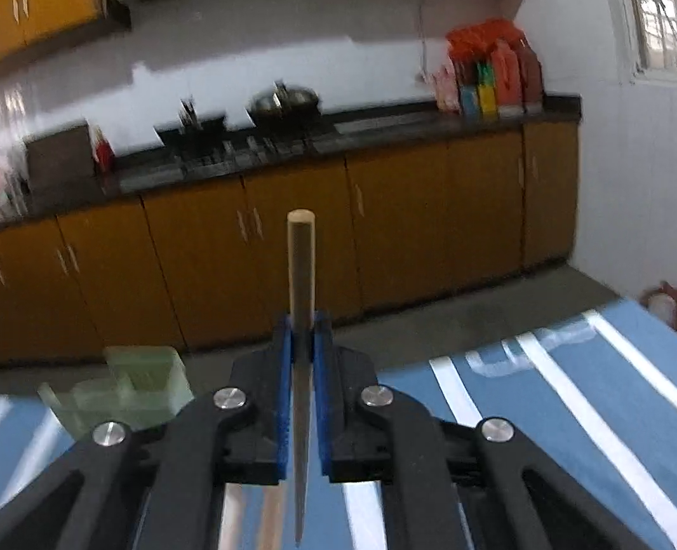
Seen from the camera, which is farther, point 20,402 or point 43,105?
point 43,105

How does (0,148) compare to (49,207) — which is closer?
(49,207)

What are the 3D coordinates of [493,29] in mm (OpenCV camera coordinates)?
(854, -1240, 1631)

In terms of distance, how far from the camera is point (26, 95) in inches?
55.99

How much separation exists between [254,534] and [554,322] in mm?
1548

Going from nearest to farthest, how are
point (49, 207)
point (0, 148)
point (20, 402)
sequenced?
point (20, 402) → point (49, 207) → point (0, 148)

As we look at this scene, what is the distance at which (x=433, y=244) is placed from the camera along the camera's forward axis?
159.9 centimetres

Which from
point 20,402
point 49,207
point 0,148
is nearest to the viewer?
point 20,402

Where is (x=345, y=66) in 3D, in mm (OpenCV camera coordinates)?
(53, -1032, 1750)

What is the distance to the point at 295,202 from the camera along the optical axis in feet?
4.60

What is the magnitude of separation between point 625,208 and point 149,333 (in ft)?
7.08

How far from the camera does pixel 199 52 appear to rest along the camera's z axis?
157.5 centimetres

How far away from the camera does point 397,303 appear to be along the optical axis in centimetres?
169.4

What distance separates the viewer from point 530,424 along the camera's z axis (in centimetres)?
37.6

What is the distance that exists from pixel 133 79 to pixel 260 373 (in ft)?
6.59

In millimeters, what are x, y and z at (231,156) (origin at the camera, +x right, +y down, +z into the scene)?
(-406, -449, 1401)

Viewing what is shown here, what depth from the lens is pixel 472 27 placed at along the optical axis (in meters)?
1.69

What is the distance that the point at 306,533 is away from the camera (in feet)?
0.98

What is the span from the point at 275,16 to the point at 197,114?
630 millimetres

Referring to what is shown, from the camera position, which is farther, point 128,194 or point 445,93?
point 445,93

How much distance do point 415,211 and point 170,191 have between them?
940mm

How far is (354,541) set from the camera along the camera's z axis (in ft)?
0.94

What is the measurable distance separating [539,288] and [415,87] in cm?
120.2
